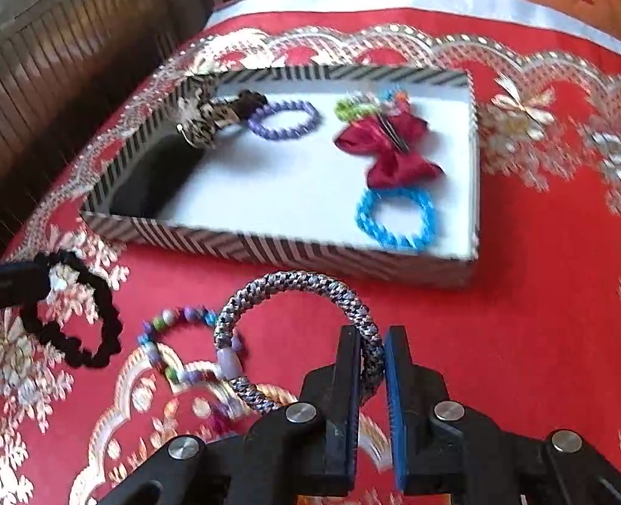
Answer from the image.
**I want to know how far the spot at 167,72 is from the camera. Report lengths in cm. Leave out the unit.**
51

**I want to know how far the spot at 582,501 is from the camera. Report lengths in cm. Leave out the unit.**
4

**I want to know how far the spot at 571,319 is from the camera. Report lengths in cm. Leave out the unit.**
20

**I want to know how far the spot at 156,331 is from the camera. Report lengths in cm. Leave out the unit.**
25

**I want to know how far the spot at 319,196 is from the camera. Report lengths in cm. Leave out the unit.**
30

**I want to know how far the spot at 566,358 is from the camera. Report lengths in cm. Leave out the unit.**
18

